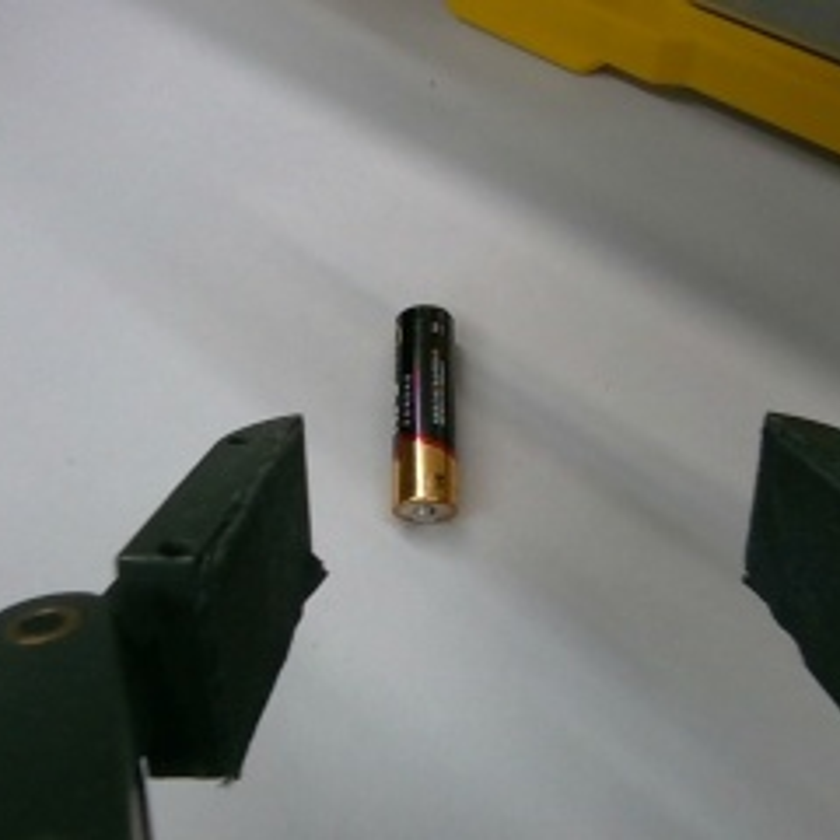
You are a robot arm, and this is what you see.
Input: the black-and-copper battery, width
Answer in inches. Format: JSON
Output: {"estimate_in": 0.5}
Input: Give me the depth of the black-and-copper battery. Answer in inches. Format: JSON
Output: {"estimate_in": 6.3}
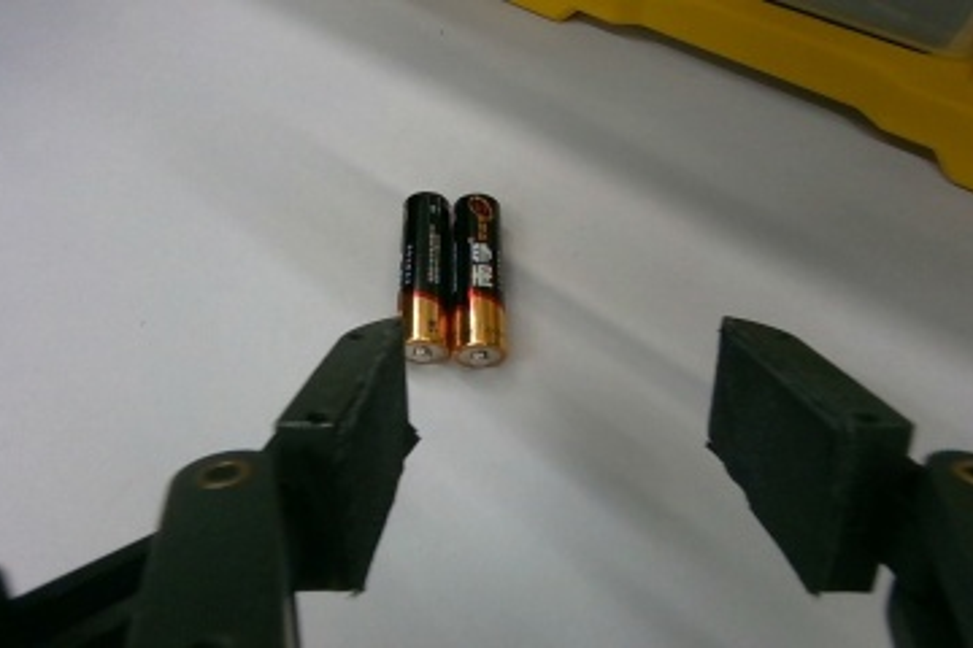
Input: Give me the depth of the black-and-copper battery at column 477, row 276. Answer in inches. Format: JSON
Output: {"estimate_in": 6.1}
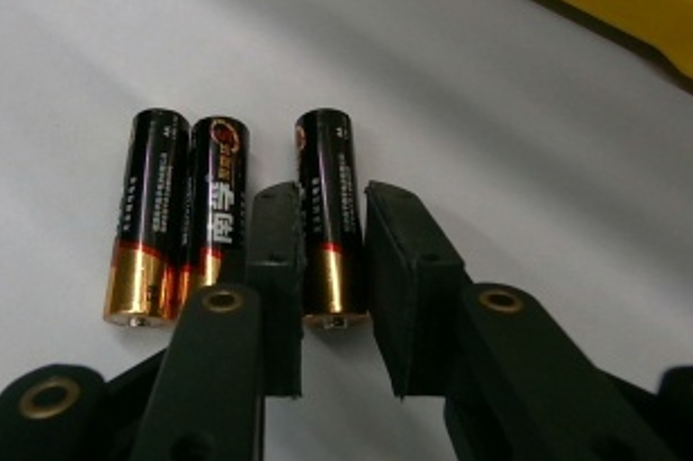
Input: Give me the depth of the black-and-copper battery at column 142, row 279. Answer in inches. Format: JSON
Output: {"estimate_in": 3.9}
